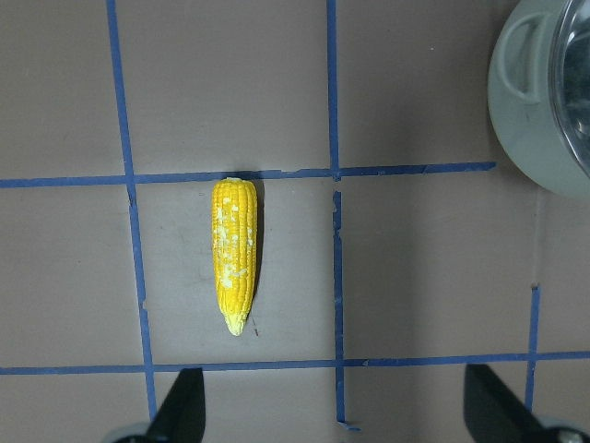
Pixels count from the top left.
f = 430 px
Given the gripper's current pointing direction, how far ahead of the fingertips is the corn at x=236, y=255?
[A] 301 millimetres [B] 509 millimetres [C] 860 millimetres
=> A
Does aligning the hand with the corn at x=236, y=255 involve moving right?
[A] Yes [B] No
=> B
